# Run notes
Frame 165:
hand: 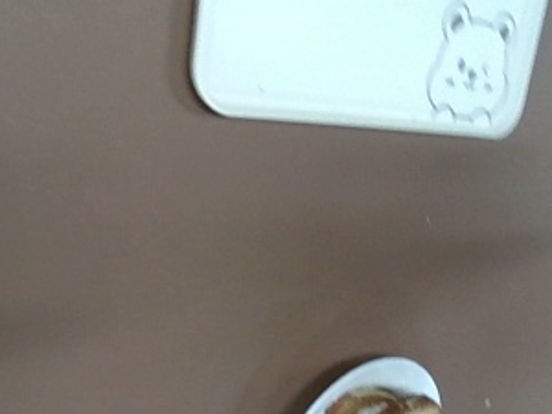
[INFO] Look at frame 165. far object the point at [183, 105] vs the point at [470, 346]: the point at [470, 346]
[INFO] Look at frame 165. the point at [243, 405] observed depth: 60.5 centimetres
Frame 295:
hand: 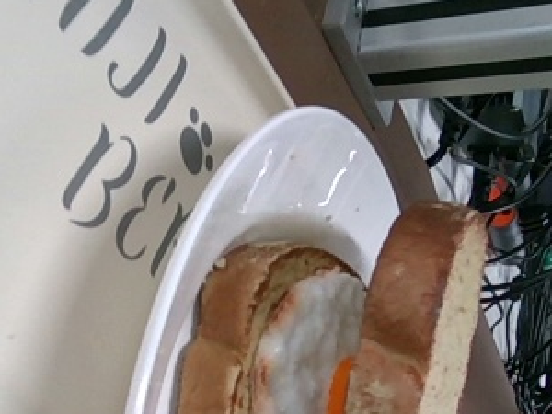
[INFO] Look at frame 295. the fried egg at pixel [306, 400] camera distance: 20.6 centimetres
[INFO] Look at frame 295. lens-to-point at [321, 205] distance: 25.7 centimetres
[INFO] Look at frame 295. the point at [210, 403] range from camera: 19.0 centimetres
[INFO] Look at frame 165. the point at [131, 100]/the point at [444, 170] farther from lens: the point at [444, 170]
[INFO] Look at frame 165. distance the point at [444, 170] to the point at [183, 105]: 29.9 centimetres
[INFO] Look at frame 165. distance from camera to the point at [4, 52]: 42.1 centimetres
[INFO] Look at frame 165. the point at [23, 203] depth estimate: 44.5 centimetres
